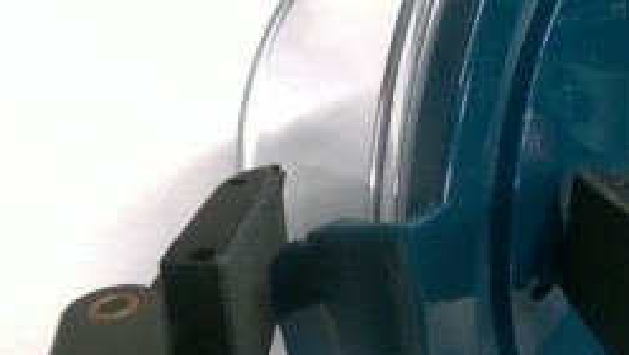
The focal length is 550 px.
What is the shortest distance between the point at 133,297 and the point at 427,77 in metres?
0.05

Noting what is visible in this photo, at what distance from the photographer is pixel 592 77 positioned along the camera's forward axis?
112 millimetres

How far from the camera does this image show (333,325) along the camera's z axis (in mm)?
87

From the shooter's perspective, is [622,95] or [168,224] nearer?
[622,95]

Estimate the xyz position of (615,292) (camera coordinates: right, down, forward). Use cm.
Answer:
(4.9, 1.9, 8.3)

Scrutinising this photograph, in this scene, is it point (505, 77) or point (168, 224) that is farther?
point (168, 224)

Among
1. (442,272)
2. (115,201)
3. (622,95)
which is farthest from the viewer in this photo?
(115,201)

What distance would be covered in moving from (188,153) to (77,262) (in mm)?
46

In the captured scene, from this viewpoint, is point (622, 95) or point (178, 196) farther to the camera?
point (178, 196)

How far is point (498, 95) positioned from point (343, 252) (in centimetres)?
3.6

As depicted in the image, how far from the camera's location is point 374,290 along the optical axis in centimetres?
8.1

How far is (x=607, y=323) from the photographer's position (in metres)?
0.09

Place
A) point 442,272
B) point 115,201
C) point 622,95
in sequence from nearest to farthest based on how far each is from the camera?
point 442,272, point 622,95, point 115,201

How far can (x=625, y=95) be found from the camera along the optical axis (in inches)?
5.13

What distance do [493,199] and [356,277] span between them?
0.03 metres

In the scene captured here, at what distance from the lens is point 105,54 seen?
0.571ft

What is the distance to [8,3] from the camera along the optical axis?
165 millimetres

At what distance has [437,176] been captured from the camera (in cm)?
8.2

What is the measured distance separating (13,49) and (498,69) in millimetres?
132

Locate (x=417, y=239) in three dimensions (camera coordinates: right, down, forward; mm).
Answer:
(15, 9, 76)

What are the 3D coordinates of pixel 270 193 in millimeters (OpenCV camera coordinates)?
(-8, 3, 101)

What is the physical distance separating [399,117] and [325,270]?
1.04 inches

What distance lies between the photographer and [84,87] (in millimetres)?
167
